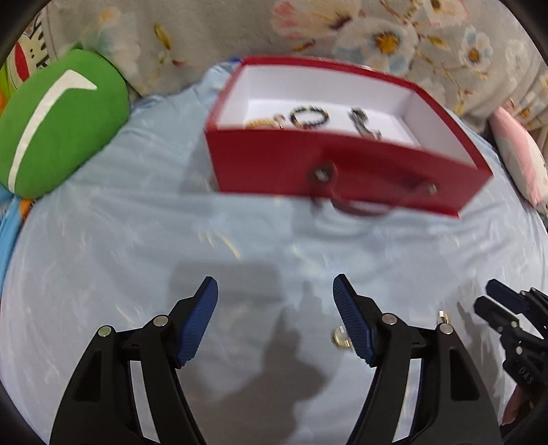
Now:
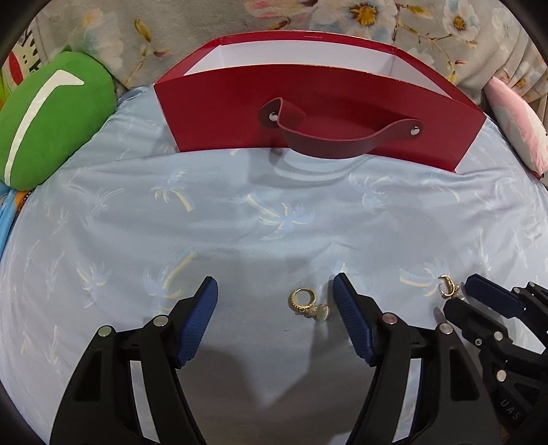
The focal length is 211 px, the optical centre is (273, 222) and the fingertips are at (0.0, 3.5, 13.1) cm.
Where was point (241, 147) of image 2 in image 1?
[283, 195]
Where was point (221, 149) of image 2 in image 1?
[263, 194]
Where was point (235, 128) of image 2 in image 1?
[283, 181]
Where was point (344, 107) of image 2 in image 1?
[376, 167]
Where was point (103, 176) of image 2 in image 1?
[132, 204]
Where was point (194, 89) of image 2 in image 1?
[247, 142]
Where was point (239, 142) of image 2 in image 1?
[282, 192]
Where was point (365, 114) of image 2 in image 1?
[393, 173]
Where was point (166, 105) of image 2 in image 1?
[217, 151]
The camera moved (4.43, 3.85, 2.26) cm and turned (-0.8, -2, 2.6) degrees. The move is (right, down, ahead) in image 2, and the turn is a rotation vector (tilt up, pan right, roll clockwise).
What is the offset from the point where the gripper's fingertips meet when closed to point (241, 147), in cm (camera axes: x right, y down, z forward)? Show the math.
Same point in image 1: (283, 195)
Lens distortion: small
Without the rotation = (283, 195) rotated by (0.8, 2, -2.6) degrees = (289, 191)
Parallax in x = 289 − 241 = 48 px
Pixels from centre = 289 − 273 = 16 px
Depth = (focal length × move right − pixels from centre × move ahead) ÷ parallax = (211 × 4.43 − 16 × 2.26) ÷ 48 = (934.73 − 36.16) ÷ 48 = 898.57 ÷ 48 = 18.7 cm
Right of the camera ≈ -3.0 cm
Down from the camera ≈ -7.0 cm
From the fingertips = (right, down, depth) − fingertips = (-3.0, -7.0, 18.7) − (0.0, 3.5, 13.1) = (-3.0, -10.5, 5.6) cm
If I closed now, would that point be between the fingertips? no
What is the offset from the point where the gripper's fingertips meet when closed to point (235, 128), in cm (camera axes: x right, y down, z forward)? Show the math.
Same point in image 1: (283, 181)
Lens distortion: too large to triangulate
Depth by eye ≈ 16.5 cm
Right of the camera ≈ -3.2 cm
Down from the camera ≈ -8.0 cm
From the fingertips = (right, down, depth) − fingertips = (-3.2, -8.0, 16.5) − (0.0, 3.5, 13.1) = (-3.2, -11.5, 3.4) cm
If I closed now, would that point be between the fingertips? no
